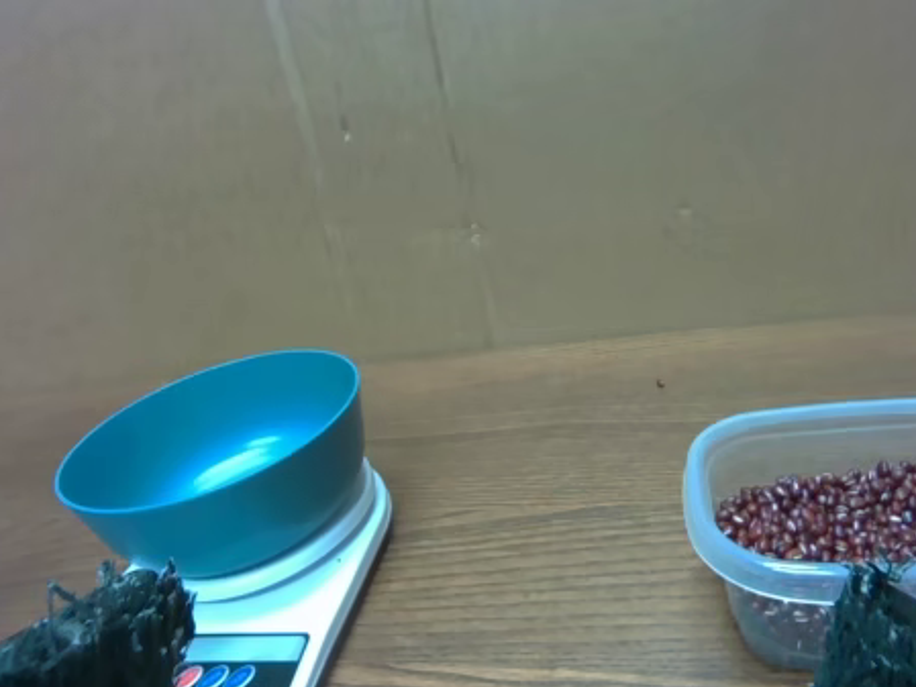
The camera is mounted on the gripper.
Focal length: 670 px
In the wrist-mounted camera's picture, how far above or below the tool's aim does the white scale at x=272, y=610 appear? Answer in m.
down 0.187
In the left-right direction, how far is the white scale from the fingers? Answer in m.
left 0.127
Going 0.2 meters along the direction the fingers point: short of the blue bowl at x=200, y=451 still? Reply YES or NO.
YES
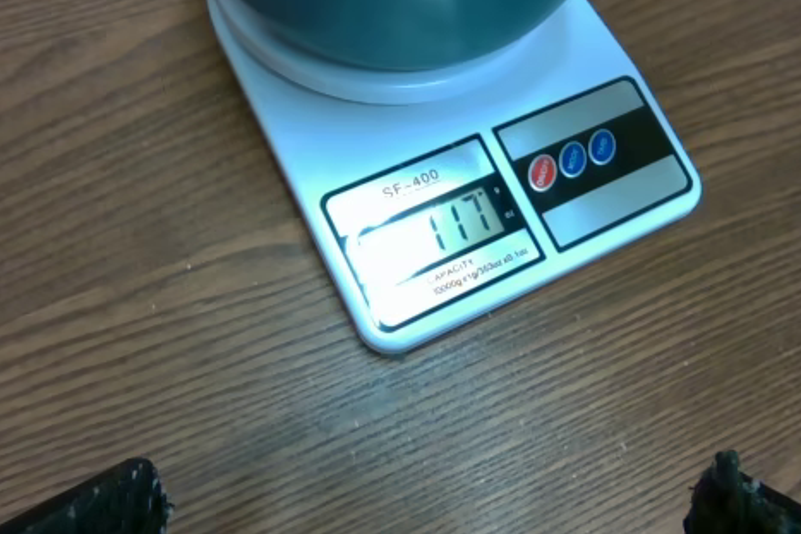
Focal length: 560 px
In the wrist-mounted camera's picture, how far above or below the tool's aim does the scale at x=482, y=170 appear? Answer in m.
up 0.021
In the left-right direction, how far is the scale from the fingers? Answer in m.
right 0.018
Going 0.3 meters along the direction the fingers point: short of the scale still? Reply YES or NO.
NO
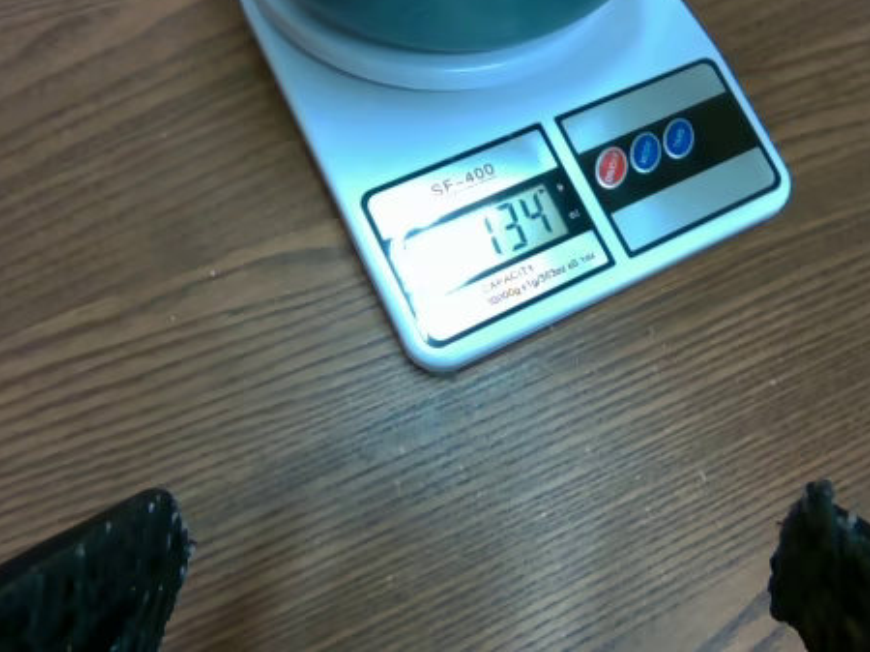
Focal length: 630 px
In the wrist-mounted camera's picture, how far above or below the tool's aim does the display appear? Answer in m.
up 0.002
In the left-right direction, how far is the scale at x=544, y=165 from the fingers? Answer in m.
right 0.018
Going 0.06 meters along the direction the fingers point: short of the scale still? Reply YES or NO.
YES
